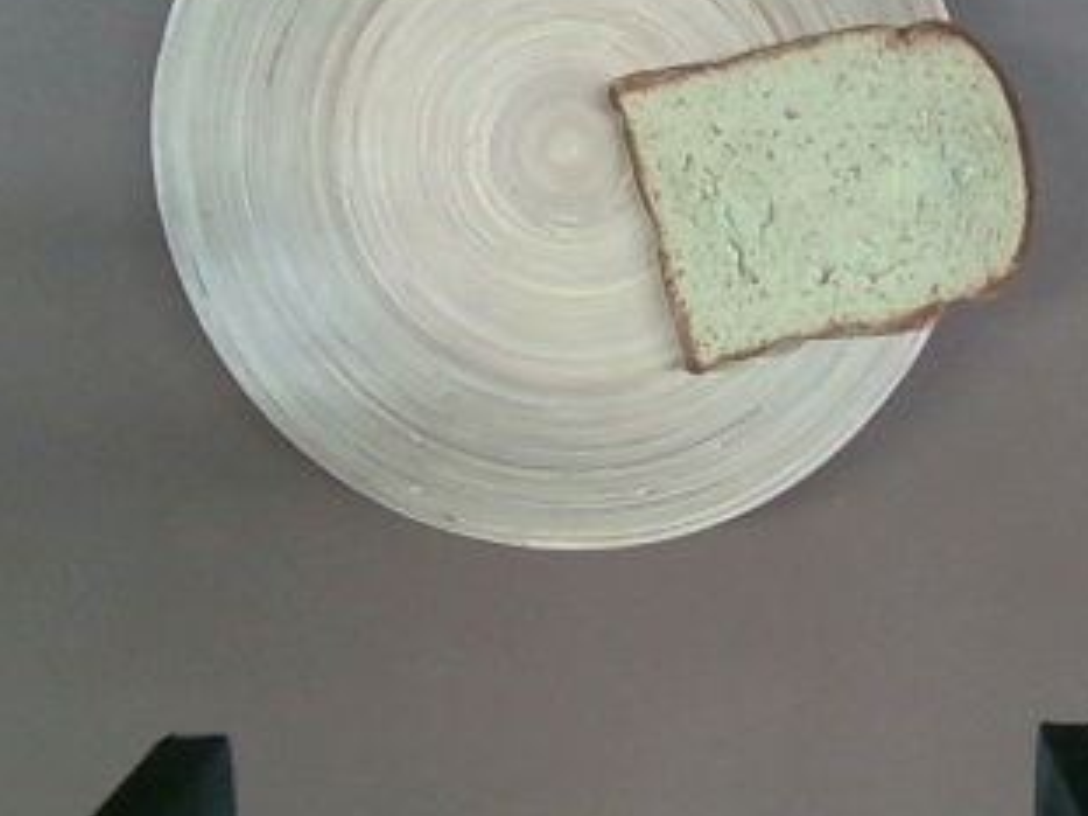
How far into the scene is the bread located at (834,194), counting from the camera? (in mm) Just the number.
493

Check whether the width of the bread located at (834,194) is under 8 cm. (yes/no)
No

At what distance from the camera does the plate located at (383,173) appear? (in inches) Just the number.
20.8

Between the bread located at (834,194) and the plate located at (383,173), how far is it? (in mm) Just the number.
177

